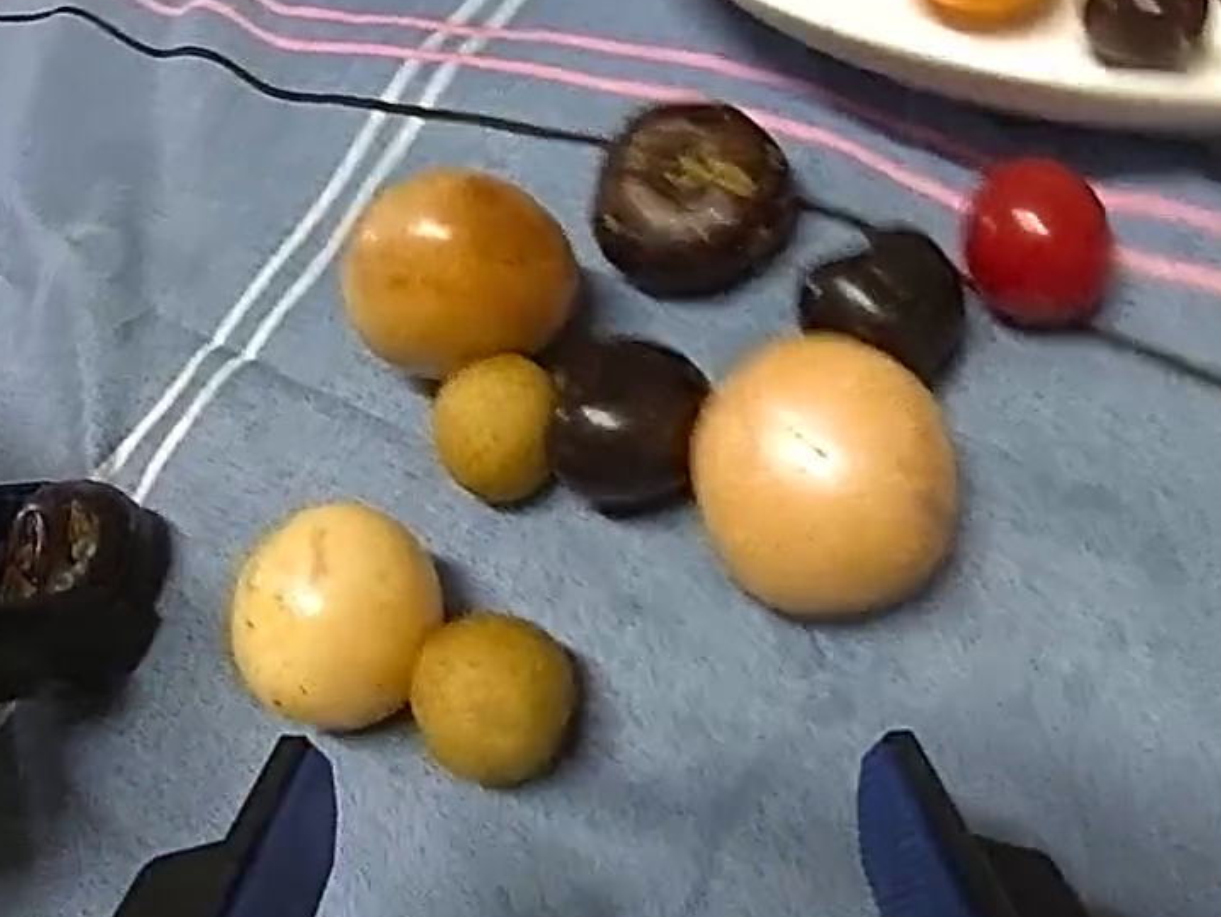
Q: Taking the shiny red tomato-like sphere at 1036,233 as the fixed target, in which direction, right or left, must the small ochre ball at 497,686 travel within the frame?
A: right
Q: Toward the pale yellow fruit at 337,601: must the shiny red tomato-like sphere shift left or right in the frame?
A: left
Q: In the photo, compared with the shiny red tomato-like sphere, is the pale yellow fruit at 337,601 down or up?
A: down
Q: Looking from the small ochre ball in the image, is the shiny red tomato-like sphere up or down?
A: up
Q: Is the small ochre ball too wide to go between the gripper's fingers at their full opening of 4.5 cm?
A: no
